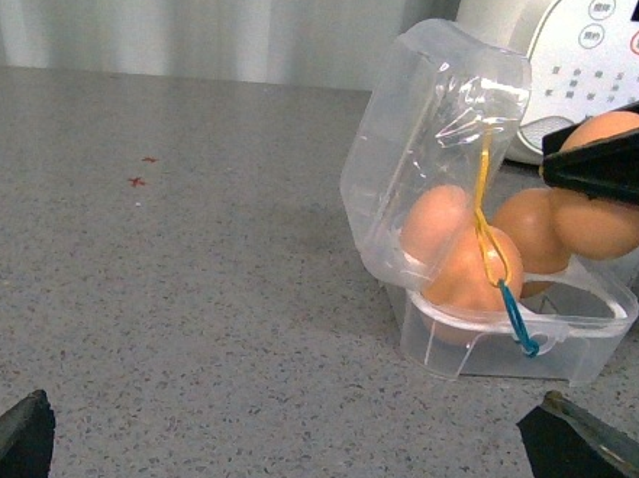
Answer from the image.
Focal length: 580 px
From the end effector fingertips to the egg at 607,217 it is 20 centimeters.
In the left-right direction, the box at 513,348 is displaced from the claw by 11 centimeters right.
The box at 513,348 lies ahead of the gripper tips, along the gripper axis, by 13 centimeters.
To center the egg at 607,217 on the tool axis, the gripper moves 14 centimeters right and 2 centimeters down.
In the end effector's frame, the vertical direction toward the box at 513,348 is down.
